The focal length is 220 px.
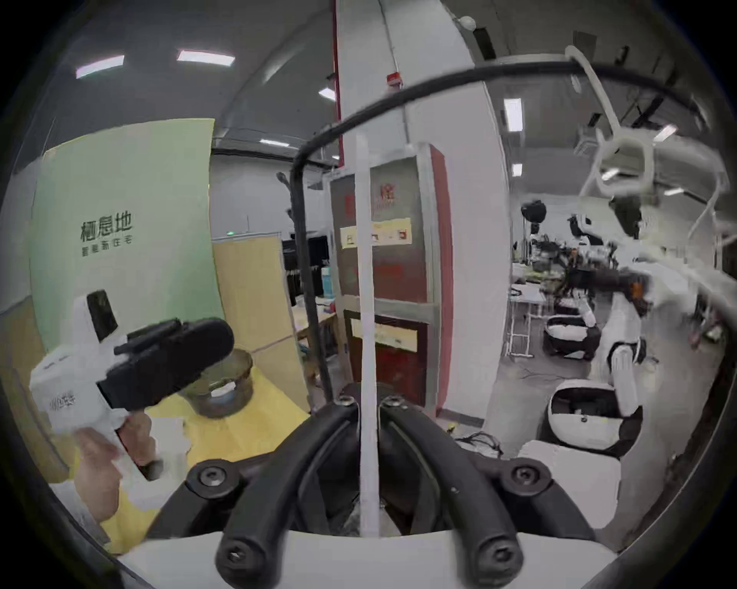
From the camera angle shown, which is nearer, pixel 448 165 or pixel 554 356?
pixel 448 165

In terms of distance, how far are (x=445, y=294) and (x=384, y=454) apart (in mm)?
1027

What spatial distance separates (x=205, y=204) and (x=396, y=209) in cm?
96.2

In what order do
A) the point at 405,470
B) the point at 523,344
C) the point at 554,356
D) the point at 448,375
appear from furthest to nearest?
the point at 523,344
the point at 554,356
the point at 448,375
the point at 405,470

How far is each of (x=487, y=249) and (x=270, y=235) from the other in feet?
3.972

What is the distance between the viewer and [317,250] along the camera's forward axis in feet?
10.643

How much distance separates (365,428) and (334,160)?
7.524 metres

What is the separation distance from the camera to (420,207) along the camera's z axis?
36.16 inches

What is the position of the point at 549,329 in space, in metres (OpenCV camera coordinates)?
(2.029, 0.385, 1.874)

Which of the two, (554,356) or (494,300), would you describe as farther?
(554,356)

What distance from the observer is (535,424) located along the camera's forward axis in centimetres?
107.0

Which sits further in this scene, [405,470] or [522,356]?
[522,356]

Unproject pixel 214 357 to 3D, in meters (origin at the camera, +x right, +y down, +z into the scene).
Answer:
(-0.122, 0.050, 0.140)

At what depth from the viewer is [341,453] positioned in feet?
0.224

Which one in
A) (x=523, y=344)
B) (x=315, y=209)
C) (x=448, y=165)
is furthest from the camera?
(x=315, y=209)

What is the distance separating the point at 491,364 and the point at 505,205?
0.865m

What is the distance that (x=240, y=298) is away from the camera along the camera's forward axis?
42.08 inches

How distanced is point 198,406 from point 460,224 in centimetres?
142.1

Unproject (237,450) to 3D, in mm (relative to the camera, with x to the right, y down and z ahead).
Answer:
(-412, 487, 485)

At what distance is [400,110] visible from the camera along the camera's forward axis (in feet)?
3.308

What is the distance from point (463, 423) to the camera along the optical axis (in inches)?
50.57

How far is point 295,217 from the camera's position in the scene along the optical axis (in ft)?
1.195

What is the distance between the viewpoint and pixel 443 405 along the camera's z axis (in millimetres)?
1344
